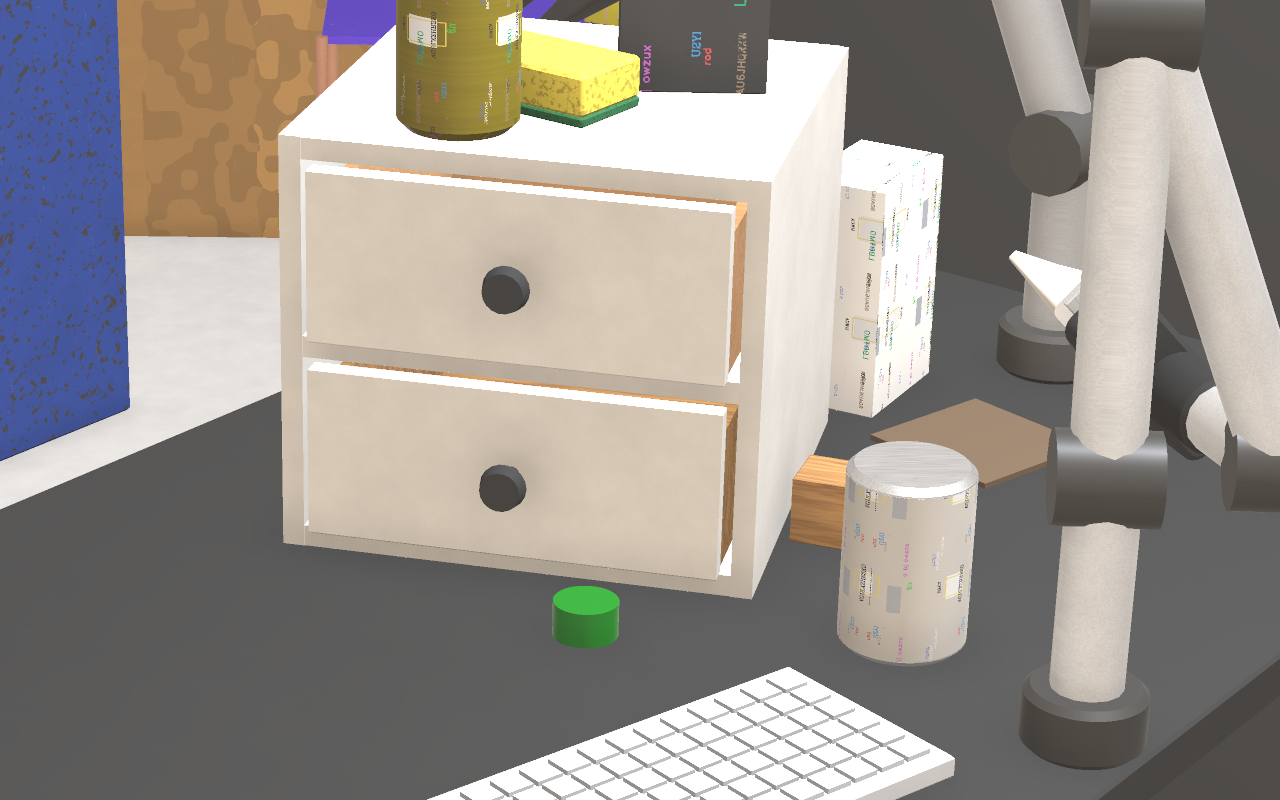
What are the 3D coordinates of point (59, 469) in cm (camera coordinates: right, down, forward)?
(-75.2, 9.0, 420.1)

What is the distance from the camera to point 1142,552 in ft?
6.491

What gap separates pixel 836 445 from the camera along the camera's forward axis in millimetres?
2119

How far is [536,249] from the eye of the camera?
1836mm

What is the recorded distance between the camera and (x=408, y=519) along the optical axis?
6.290 ft

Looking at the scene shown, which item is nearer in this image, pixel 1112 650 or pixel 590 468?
pixel 1112 650

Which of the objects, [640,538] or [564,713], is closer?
[564,713]

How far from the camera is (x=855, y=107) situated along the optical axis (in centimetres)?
254.1

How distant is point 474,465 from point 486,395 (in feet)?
0.149

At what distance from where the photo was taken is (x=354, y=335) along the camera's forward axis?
74.03 inches

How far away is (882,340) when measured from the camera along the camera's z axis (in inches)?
84.66

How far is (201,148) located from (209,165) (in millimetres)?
30

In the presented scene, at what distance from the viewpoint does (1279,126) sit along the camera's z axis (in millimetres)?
2323

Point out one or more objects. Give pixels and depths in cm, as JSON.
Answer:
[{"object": "sponge", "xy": [575, 80], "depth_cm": 187.6}, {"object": "tile", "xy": [980, 439], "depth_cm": 212.6}]

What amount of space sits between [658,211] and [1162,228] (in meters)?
0.305

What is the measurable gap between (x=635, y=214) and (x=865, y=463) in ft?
0.623

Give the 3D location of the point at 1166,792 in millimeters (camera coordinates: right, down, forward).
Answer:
(415, 309, 2553)
